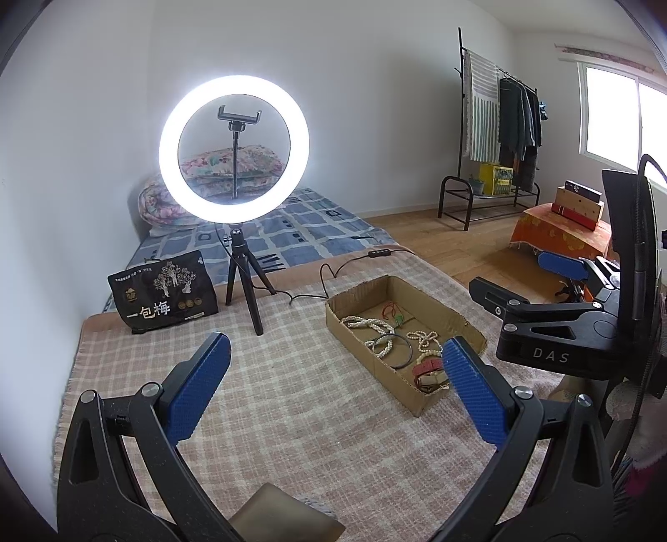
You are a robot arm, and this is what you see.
> Tell me how far into the scene point 421,174 sits, measured from the camera. In meters, please.
The camera is 2.06 metres from point 421,174.
> Could you check if point 136,178 is closer to the camera than 0.7 metres?
no
> In terms of distance to the camera, which is greater: point 229,222 or point 442,118?
I'd go with point 442,118.
> Of point 151,87 and point 458,96, which has the smaller depth?
That's point 151,87.
> What's the depth to point 443,203, in meters?
2.21 metres, roughly.
> Estimate the real-world distance between point 458,96 and point 442,118. In meters, please.
Approximately 0.34 metres.
> Work out how far point 229,222 is from point 151,87. In meters, please.
1.46 metres or so.
